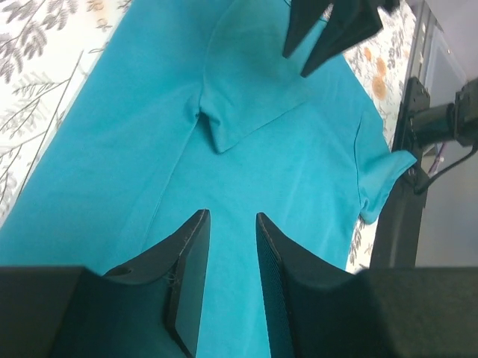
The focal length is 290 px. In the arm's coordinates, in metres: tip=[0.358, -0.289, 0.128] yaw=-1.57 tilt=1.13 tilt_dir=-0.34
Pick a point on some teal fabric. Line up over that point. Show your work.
Teal fabric: at (282, 145)
Going straight down, the gripper lands at: (155, 219)
Gap right in the image: about 0.141 m
Gap up in the image: about 0.085 m
Image right, in the arm's axes = (cos(yaw), sin(yaw)) = (cos(-1.57), sin(-1.57)) = (0.001, -1.000)
Image up, in the arm's axes = (-sin(yaw), cos(yaw)) = (1.000, 0.001)
Move = gap right * image right + gap up * image up = 0.141 * (0.001, -1.000) + 0.085 * (1.000, 0.001) = (0.085, -0.141) m
New position = tip + move = (0.358, -0.289) + (0.085, -0.141) = (0.443, -0.430) m
Distance to move = sqrt(0.085^2 + (-0.141)^2) = 0.165 m
Lined up before the move (within 0.02 m)? 0.165 >= 0.02, so no
